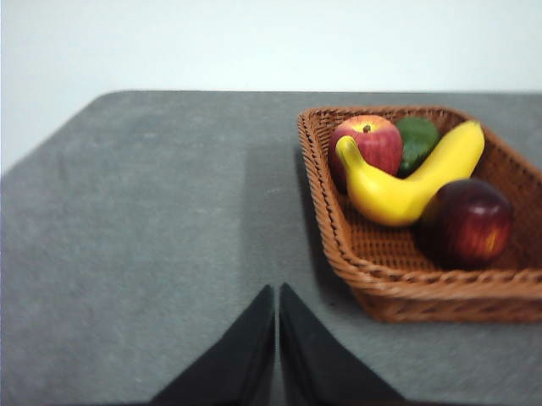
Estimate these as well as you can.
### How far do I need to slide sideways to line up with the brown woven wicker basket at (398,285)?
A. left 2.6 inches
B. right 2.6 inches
B

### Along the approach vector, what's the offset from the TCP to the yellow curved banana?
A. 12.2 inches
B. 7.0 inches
B

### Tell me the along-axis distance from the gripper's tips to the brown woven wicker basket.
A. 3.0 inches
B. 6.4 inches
A

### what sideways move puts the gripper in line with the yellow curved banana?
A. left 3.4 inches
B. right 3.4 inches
B

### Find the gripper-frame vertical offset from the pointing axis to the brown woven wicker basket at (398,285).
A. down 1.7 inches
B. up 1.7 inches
A

